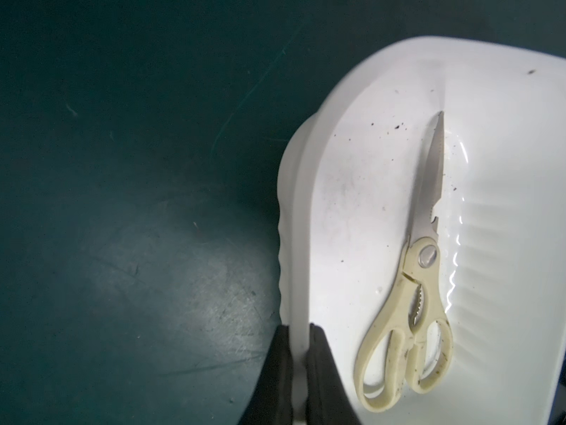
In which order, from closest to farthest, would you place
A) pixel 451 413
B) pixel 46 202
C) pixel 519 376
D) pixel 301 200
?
pixel 301 200 < pixel 46 202 < pixel 519 376 < pixel 451 413

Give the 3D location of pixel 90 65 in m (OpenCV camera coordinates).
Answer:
(-0.087, -0.063, 0.114)

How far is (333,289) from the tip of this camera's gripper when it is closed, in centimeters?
6.2

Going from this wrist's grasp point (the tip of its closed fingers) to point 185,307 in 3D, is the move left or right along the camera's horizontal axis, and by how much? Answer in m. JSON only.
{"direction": "left", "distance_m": 0.064}

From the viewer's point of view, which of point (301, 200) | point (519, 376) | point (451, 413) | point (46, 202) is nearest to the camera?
point (301, 200)

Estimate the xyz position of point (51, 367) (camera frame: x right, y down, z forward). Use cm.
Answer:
(-12.2, 7.7, 13.8)

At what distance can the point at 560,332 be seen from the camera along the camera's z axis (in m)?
0.13

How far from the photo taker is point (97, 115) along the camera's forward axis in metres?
0.12

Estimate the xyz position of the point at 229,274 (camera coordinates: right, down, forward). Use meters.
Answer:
(-0.031, 0.035, 0.146)

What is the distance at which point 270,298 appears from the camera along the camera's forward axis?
154mm

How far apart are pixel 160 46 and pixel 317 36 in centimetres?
8.0

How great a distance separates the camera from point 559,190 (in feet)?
0.40

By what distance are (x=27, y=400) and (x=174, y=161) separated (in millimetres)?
142

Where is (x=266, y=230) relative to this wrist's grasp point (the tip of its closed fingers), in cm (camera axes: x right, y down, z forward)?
(-1.7, -3.9, 4.8)

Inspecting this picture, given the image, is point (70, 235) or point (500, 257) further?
point (500, 257)

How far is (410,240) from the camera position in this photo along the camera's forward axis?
0.16 meters

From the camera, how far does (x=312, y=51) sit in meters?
0.13

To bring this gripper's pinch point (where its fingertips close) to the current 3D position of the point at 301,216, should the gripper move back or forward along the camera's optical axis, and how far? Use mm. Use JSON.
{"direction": "back", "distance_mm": 19}

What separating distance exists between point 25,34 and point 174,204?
87 mm

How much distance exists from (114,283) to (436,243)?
0.20m

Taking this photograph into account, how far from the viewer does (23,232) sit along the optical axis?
123 millimetres

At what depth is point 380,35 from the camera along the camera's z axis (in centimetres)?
13.4

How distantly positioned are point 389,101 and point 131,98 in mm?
133

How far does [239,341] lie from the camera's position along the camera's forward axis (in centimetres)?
15.6

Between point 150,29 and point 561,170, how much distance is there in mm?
225

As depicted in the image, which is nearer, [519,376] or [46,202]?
[46,202]

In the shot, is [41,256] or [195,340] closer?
[41,256]
